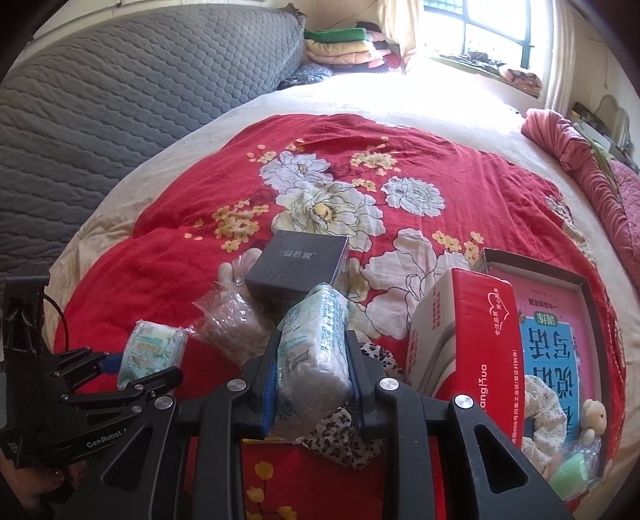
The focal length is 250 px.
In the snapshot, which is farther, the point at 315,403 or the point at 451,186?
the point at 451,186

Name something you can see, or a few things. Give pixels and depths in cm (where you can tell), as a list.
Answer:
- small plush toy (594, 416)
- open tray (584, 288)
- red-and-white box (468, 344): 12.9 cm
- dark box (298, 262): 21.2 cm

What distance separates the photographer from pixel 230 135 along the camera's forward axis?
0.575m

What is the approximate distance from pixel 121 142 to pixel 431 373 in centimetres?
79.8

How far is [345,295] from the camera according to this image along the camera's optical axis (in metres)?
0.257

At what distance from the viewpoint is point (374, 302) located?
250 mm

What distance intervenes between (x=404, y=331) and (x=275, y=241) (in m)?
0.153

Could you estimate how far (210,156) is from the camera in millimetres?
466

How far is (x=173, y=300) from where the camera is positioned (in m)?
0.262

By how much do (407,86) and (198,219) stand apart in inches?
51.11

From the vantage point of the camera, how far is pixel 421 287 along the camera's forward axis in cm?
25.2

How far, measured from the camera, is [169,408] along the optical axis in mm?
62

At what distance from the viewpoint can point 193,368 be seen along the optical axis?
214mm

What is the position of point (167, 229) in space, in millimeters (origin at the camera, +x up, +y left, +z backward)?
(75, 247, -356)

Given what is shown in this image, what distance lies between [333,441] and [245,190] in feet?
1.252

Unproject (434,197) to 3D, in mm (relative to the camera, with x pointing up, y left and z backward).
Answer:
(124, -194, -356)

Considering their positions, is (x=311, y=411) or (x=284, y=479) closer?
(x=311, y=411)

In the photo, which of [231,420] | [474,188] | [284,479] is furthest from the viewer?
[474,188]
